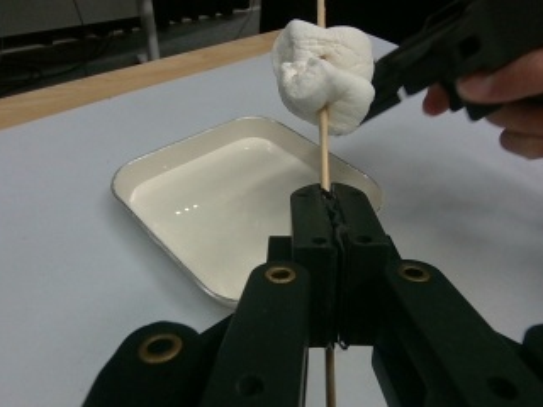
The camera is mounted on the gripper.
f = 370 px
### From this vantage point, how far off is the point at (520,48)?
15.4 cm

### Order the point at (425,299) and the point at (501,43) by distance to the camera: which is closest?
the point at (425,299)

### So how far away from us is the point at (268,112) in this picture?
37.2 cm

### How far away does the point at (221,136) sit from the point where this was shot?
31.6 cm

